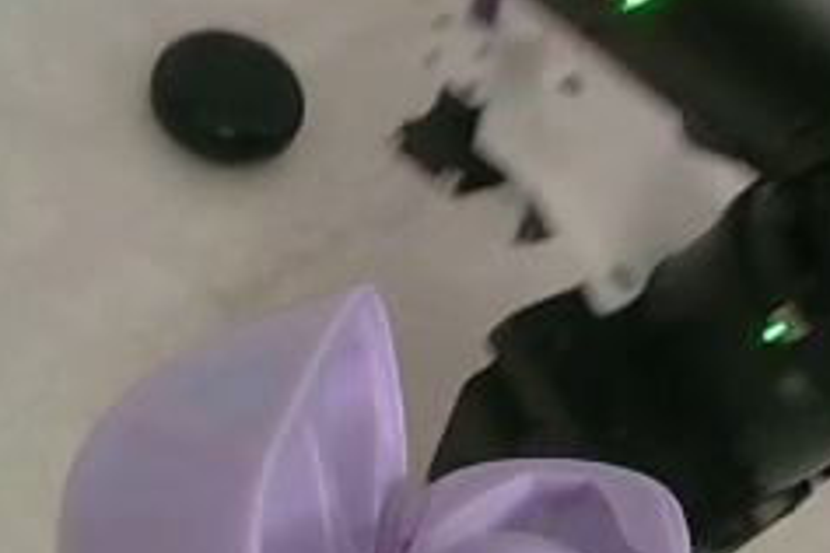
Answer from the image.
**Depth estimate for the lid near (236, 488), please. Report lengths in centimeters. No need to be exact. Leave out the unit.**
7

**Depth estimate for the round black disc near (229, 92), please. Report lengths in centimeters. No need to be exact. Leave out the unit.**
43

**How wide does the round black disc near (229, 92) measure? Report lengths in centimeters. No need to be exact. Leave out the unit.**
5

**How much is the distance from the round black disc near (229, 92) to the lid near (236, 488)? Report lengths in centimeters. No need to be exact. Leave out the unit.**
38

